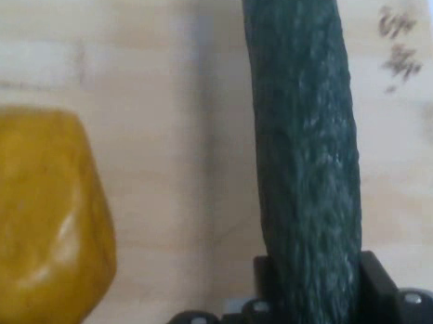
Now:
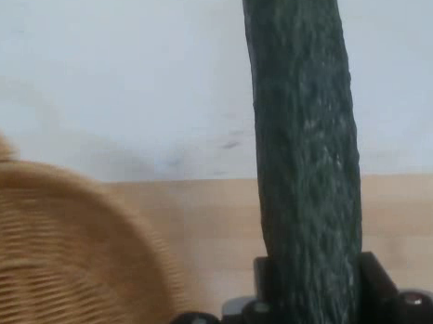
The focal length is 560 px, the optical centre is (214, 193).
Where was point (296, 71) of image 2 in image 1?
moved
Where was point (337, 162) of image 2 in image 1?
moved
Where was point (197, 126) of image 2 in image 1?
out of view
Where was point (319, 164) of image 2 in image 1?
moved
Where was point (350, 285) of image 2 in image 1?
moved
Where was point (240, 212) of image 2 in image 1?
out of view
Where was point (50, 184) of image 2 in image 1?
out of view
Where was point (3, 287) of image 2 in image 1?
out of view
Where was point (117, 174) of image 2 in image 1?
out of view
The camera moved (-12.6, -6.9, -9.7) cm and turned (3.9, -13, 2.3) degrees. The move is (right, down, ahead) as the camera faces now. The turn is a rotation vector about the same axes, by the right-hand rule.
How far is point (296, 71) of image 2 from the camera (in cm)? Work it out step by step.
In image 1: it moved, so can't triangulate
Depth ≈ 16.4 cm
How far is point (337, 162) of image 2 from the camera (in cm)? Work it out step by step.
In image 1: it moved, so can't triangulate
Depth ≈ 16.2 cm
